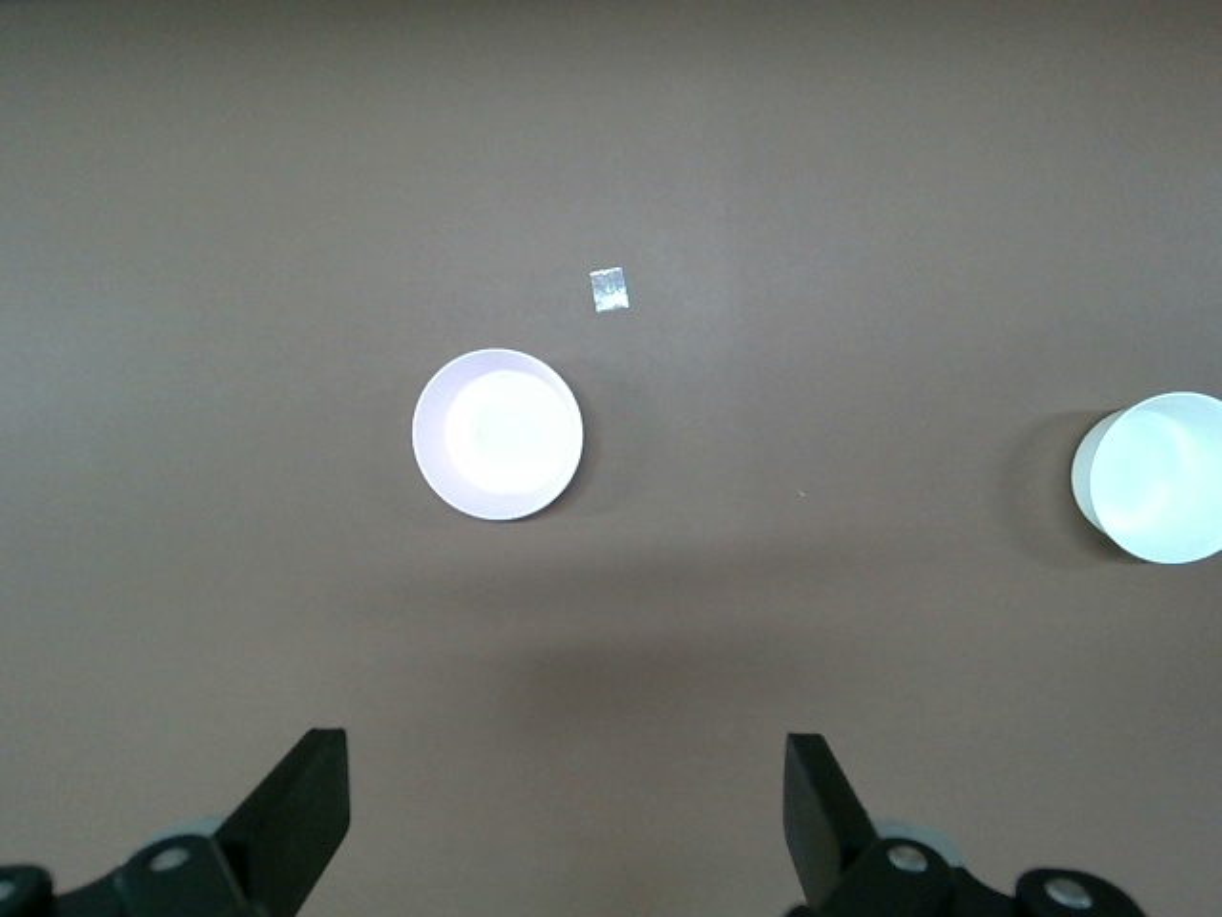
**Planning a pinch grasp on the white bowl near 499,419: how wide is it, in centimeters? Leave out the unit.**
13

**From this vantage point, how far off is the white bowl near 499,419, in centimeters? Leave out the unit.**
56

